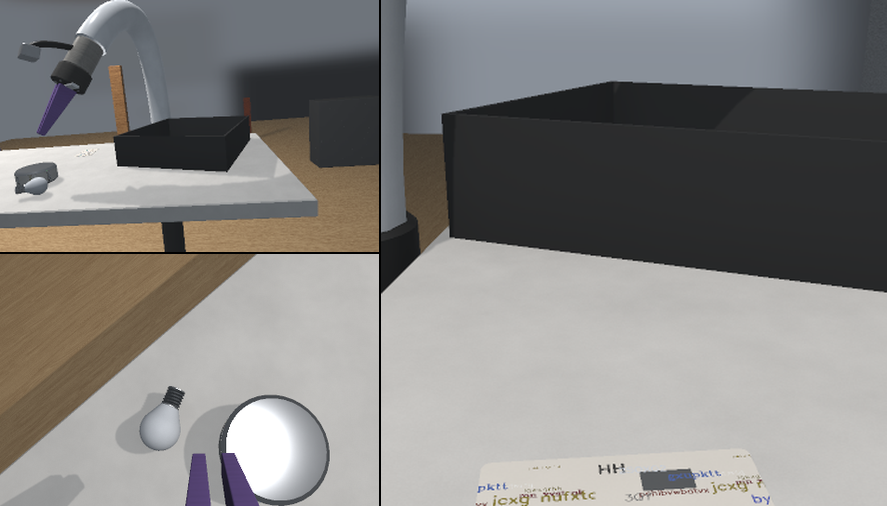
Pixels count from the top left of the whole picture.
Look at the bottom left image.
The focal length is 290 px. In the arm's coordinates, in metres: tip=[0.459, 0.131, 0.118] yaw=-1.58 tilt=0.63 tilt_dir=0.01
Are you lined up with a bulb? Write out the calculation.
Bulb: pixel (163, 422)
Spot straight below the gripper: (206, 463)
Gap right in the image: about -0.034 m
Gap up in the image: about 0.033 m
Image right, in the arm's axes = (cos(yaw), sin(yaw)) = (cos(-1.58), sin(-1.58)) = (-0.009, -1.000)
Image up, in the arm's axes = (-sin(yaw), cos(yaw)) = (1.000, -0.009)
Move = gap right * image right + gap up * image up = -0.034 * (-0.009, -1.000) + 0.033 * (1.000, -0.009) = (0.033, 0.034) m
Target = tip + move = (0.459, 0.131) + (0.033, 0.034) = (0.492, 0.165) m
Length of the move = sqrt(0.033^2 + 0.034^2) = 0.047 m
Lined up (within 0.02 m)? 0.047 >= 0.02, so no
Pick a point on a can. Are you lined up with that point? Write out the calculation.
Can: pixel (278, 448)
Spot straight below the gripper: (206, 463)
Gap right in the image: about 0.054 m
Gap up in the image: about 0.009 m
Image right, in the arm's axes = (cos(yaw), sin(yaw)) = (cos(-1.58), sin(-1.58)) = (-0.009, -1.000)
Image up, in the arm's axes = (-sin(yaw), cos(yaw)) = (1.000, -0.009)
Move = gap right * image right + gap up * image up = 0.054 * (-0.009, -1.000) + 0.009 * (1.000, -0.009) = (0.009, -0.054) m
Target = tip + move = (0.459, 0.131) + (0.009, -0.054) = (0.468, 0.077) m
Length of the move = sqrt(0.009^2 + (-0.054)^2) = 0.055 m
Lined up (within 0.02 m)? 0.055 >= 0.02, so no
